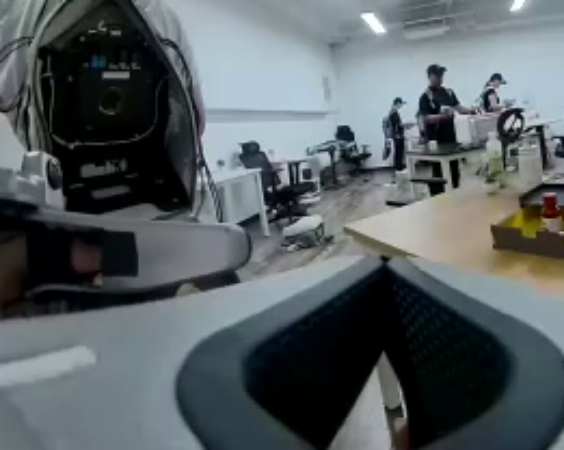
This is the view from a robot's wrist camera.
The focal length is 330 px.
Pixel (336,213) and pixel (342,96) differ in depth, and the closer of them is pixel (336,213).
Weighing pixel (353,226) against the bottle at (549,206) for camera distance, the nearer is the bottle at (549,206).
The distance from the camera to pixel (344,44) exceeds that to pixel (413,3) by 0.99 metres.
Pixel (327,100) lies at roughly 5.93 metres from the camera.
